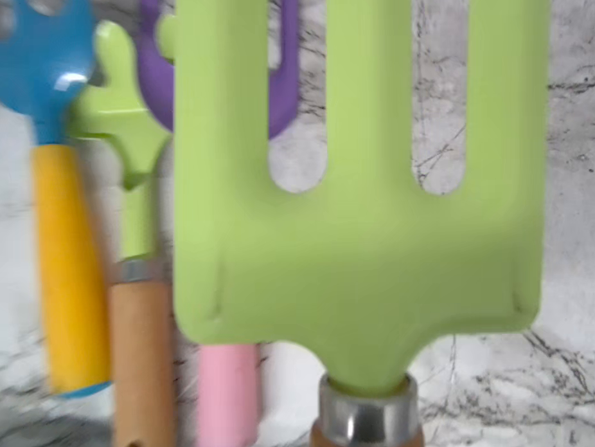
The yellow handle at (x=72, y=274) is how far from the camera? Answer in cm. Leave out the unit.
18.5
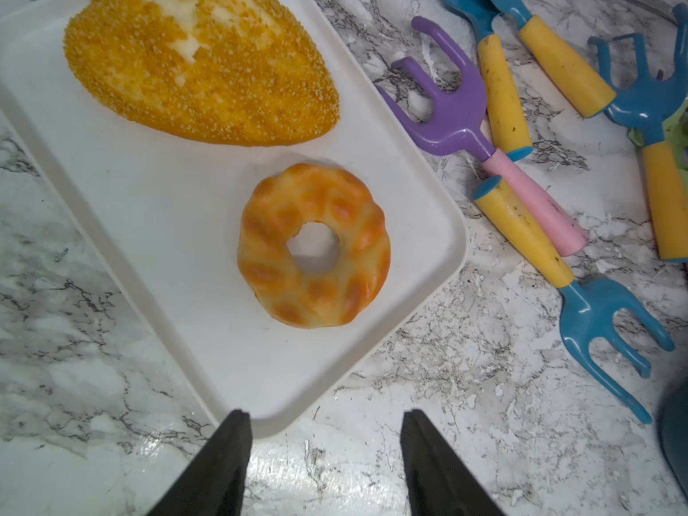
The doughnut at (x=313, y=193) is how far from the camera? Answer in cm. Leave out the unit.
19.6
